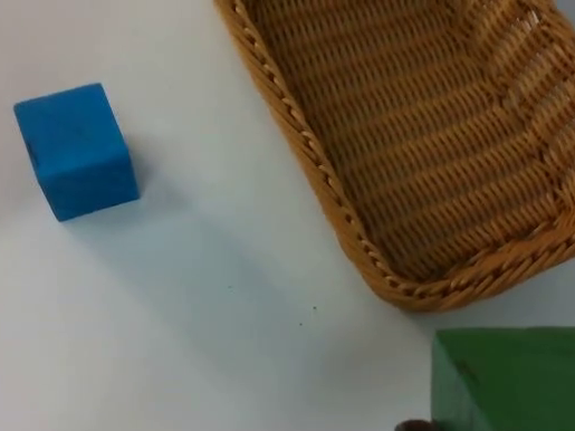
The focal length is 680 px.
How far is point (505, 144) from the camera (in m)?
0.45
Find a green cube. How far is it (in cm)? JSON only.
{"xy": [562, 419], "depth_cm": 8.2}
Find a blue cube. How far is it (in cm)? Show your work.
Position in the image: (75, 144)
Edge pixels: (58, 93), (97, 209)
Apparent size = sqrt((97 - 58)**2 + (209 - 93)**2) = 122 px
True size ~ 6.6 cm
Depth = focal length * true size / apparent size = 680 * 6.6 / 122 = 36.8 cm
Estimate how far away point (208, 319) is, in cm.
39.1
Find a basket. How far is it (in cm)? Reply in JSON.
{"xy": [472, 151], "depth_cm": 44.3}
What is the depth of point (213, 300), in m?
0.40
